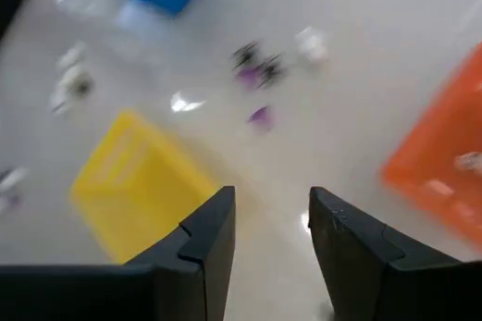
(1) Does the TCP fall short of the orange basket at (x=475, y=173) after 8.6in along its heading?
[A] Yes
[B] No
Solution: B
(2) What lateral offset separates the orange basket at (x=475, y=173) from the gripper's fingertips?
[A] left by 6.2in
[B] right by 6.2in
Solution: B
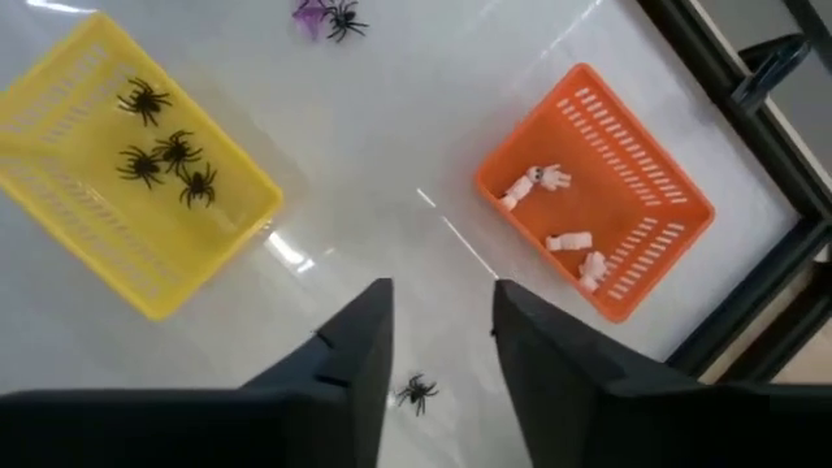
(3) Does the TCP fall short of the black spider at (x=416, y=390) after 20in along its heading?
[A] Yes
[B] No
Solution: B
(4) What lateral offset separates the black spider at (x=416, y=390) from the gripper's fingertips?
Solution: Left by 0.4in
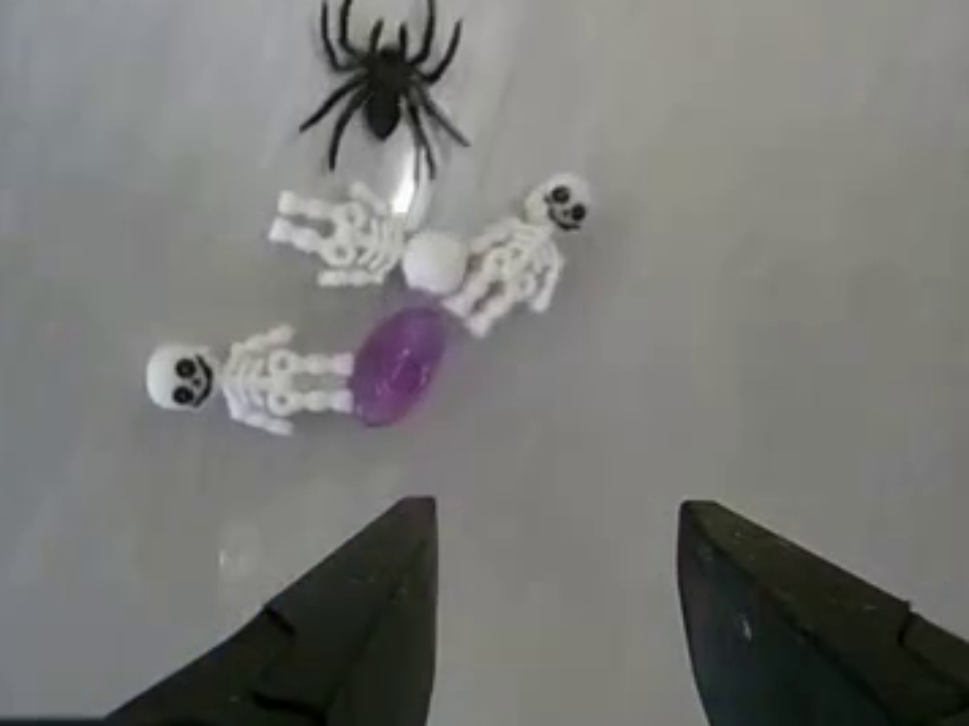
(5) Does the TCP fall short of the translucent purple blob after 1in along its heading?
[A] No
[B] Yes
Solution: B
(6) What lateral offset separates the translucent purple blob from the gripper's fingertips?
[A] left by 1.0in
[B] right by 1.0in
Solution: A
